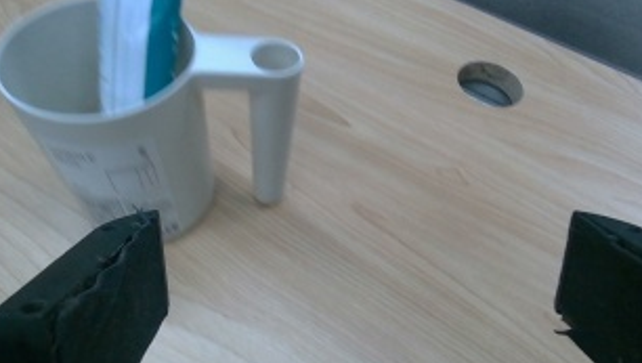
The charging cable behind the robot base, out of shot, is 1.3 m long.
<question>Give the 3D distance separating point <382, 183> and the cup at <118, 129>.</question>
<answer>roughly 15.8 centimeters</answer>
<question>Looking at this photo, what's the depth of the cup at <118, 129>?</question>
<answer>roughly 16.4 centimeters</answer>
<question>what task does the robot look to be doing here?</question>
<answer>It seems to be placing a teal and white tube in a cup, or taking it out.</answer>
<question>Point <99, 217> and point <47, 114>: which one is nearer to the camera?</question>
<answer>point <47, 114></answer>
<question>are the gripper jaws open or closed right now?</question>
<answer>The jaws are open, with a wide gap between them.</answer>
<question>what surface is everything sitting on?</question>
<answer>a light wood-grain tabletop</answer>
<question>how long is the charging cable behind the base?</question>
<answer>1.3 m</answer>
